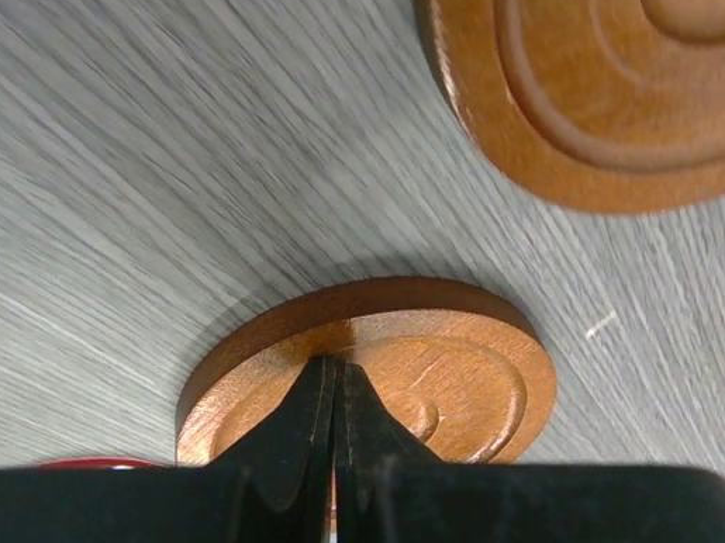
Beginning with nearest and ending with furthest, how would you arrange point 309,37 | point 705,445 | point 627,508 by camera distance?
point 627,508 → point 309,37 → point 705,445

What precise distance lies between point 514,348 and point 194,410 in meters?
0.081

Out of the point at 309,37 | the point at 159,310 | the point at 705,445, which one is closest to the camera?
the point at 309,37

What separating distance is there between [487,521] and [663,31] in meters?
0.104

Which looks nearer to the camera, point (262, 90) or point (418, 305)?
point (262, 90)

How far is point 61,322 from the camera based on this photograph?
13.2cm

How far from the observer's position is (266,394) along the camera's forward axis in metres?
0.147

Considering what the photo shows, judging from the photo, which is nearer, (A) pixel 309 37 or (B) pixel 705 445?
(A) pixel 309 37

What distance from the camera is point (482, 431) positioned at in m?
0.180

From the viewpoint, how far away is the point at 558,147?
0.116m

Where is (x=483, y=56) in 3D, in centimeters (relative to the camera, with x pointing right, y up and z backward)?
(2.0, 3.5, -10.1)

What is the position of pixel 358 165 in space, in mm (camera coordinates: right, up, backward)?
(-1, 21, -122)

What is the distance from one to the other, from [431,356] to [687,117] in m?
0.076

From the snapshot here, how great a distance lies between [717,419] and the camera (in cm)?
23.4

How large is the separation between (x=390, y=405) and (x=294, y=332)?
41mm

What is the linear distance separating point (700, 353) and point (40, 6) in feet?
0.664

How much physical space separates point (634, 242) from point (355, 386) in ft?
0.275

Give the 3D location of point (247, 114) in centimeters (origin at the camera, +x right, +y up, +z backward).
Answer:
(-2.1, 2.8, -11.0)

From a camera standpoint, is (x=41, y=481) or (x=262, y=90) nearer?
(x=41, y=481)

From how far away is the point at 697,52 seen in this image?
111 millimetres

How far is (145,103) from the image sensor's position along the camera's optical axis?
104 millimetres

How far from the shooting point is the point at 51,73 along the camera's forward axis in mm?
97

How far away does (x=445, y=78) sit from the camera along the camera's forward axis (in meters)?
0.102
